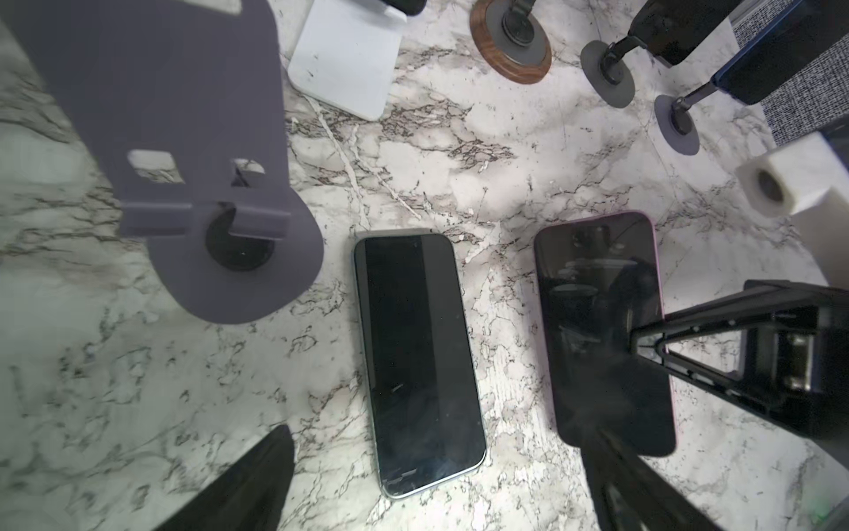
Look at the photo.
**The gripper's maximum opening is 20 centimetres. Is the tall phone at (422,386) narrow enough to go between the fingers? Write 1 for yes and 0 for no.**
1

**to bring the tall phone to the purple phone stand at (163,76), closer to camera or farther from camera?**
closer

**Keeping the purple phone stand at (163,76) where it is, which way must the tall phone be moved to reach it, right or left?**
left

